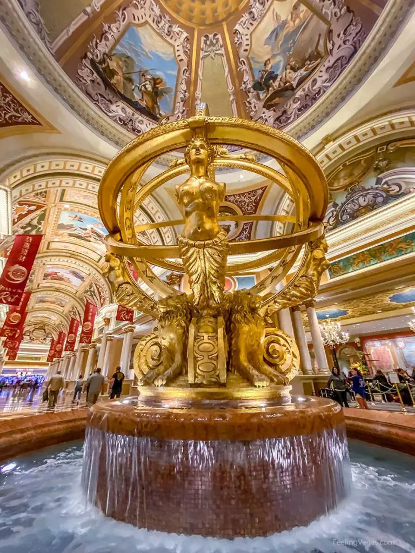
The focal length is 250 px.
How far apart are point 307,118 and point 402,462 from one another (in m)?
8.08

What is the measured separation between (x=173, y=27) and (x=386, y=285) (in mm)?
11129

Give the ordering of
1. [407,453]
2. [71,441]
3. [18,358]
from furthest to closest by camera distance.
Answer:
1. [18,358]
2. [71,441]
3. [407,453]

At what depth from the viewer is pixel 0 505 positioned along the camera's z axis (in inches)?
51.9

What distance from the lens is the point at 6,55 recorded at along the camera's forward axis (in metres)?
4.95

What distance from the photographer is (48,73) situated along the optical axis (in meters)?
5.77

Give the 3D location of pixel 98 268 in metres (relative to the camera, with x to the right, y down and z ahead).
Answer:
(-6.37, -0.49, 14.48)

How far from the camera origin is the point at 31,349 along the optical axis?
114 feet

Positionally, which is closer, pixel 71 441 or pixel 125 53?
pixel 71 441

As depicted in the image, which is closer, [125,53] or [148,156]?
[148,156]

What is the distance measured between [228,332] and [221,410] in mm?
789

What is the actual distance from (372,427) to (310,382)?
5797 millimetres

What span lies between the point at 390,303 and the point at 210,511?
14.0 meters

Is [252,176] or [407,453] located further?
[252,176]

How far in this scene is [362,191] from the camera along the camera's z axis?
25.1ft

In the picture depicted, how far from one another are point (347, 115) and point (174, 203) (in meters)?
5.59

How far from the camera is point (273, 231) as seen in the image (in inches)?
357

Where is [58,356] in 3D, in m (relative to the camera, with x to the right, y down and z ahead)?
(-12.61, 6.77, 20.88)

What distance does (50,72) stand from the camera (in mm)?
5781

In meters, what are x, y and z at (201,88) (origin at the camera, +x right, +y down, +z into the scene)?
(-0.22, -6.76, 8.91)

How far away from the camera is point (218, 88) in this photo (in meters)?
8.95

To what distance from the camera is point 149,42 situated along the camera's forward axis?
25.5 feet

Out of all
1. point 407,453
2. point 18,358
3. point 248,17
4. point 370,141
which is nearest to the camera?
point 407,453
